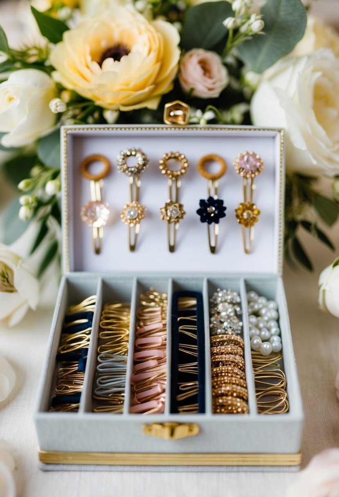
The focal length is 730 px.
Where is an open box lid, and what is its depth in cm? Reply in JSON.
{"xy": [158, 197], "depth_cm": 55.5}
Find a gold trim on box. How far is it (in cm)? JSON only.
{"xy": [169, 458], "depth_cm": 45.4}
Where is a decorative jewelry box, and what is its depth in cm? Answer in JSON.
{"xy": [169, 280], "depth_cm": 54.1}
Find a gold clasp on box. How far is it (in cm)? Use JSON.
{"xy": [171, 430], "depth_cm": 43.4}
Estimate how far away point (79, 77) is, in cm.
51.5
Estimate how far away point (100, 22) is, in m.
0.53
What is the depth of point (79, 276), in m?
0.54
